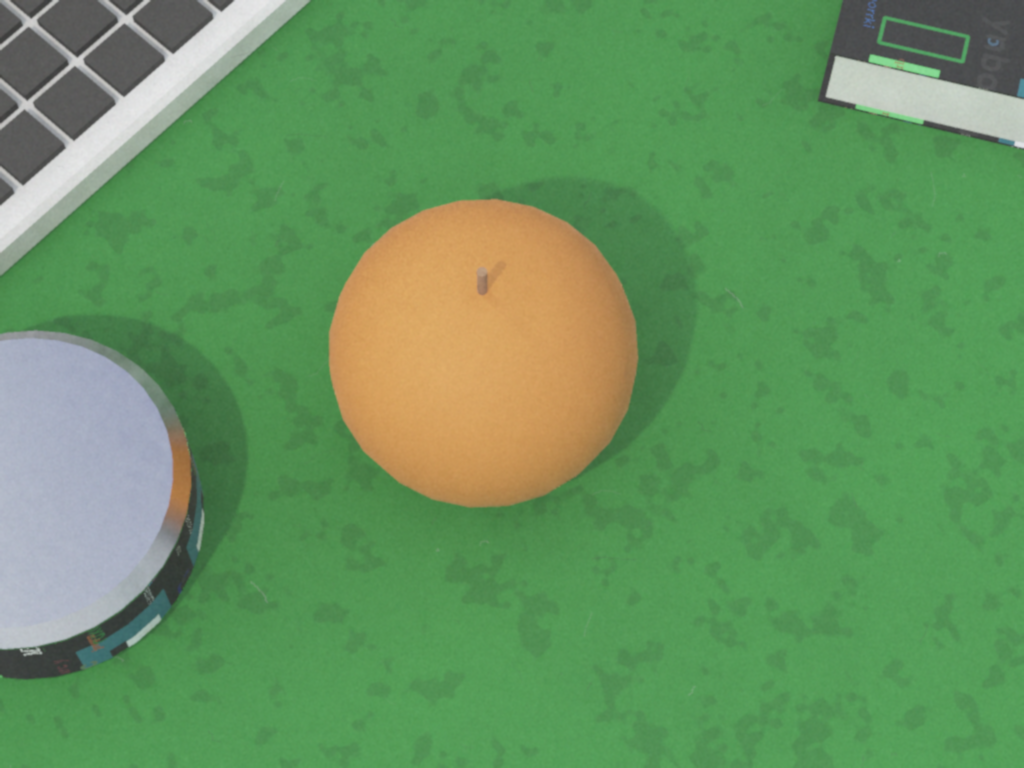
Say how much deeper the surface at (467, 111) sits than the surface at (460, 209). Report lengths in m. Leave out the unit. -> 0.084
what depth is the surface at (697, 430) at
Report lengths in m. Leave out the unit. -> 0.598
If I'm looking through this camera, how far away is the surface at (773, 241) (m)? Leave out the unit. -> 0.621
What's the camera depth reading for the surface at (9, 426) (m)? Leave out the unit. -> 0.560
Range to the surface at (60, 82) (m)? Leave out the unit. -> 0.621
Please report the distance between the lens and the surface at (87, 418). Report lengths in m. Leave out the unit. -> 0.561
